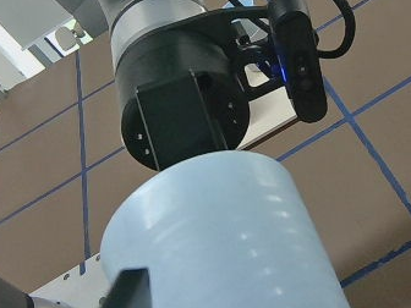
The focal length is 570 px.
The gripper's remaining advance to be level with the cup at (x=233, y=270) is 0.031 meters.
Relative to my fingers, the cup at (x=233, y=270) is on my left.
